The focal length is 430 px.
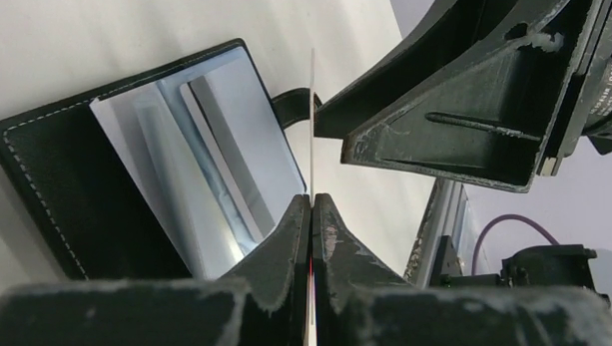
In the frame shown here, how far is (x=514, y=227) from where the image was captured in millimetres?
742

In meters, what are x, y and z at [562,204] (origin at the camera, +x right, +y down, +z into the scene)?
(0.420, 0.052, 0.694)

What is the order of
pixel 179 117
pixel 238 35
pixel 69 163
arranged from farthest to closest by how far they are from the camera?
pixel 238 35 → pixel 179 117 → pixel 69 163

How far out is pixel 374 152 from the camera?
0.543 feet

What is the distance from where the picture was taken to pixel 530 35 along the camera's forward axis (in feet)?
0.508

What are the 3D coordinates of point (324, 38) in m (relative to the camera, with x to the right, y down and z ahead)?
(0.016, -0.115, 0.362)

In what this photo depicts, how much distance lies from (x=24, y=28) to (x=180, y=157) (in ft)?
0.235

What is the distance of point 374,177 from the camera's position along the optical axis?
0.397 meters

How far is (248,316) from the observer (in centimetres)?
3.7

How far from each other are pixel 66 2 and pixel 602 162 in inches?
28.65

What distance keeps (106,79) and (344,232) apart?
12.2cm

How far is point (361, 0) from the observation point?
471 millimetres

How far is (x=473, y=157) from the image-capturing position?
0.179m

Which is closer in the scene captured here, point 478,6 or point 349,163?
point 349,163

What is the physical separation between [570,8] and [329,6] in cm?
25.7

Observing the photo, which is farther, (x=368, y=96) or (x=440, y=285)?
(x=440, y=285)

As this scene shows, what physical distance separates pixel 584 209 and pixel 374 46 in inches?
18.58

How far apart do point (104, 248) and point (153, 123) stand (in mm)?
54

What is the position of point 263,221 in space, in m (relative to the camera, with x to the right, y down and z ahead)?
(-0.022, 0.025, 0.223)

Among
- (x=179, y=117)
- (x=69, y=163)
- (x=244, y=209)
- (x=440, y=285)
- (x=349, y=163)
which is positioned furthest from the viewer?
(x=440, y=285)

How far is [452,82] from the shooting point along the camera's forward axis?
6.42 inches

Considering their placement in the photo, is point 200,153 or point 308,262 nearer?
point 308,262

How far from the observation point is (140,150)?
0.546ft
